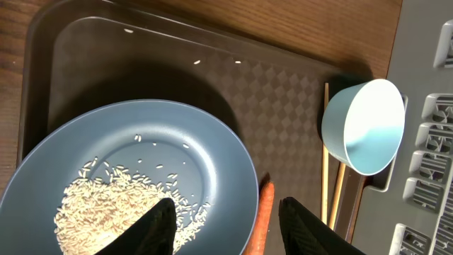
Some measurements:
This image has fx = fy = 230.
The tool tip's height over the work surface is 149 millimetres.
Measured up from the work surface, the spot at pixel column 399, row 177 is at 43 millimetres.
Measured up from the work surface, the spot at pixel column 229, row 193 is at 16 millimetres.
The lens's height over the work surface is 231 millimetres.
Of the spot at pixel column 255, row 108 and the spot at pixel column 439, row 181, the spot at pixel column 255, row 108 is lower.
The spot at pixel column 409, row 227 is 66 millimetres above the work surface.
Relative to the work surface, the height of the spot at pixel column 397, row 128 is 48 millimetres.
